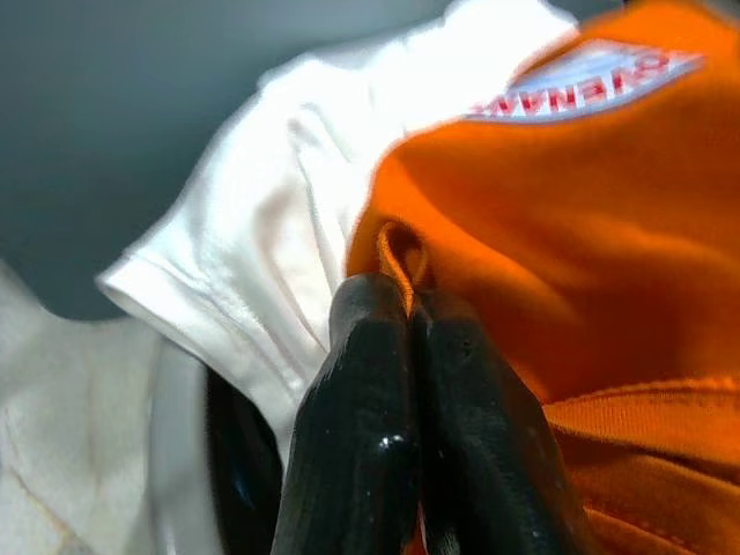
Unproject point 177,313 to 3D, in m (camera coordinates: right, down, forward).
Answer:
(-0.061, 0.012, 0.144)

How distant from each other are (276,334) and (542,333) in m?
0.08

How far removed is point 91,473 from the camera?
0.63 m

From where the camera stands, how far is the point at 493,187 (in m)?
0.10

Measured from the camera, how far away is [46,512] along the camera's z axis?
593 mm

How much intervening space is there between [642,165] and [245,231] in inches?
4.30

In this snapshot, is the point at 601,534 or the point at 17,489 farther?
the point at 17,489

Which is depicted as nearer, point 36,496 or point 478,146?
point 478,146

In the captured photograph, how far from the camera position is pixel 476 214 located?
103 millimetres

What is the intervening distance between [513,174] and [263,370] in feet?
0.30

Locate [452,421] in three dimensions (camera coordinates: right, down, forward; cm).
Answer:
(1.0, 1.8, 5.9)

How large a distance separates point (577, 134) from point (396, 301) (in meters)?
0.05

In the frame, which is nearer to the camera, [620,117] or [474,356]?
[474,356]

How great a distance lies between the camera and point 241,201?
15.6cm

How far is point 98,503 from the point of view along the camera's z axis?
2.013 feet

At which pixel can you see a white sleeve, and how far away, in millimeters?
[266,265], 144 millimeters

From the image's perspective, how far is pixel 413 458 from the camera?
55mm

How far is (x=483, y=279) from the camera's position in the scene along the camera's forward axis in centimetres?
9.5
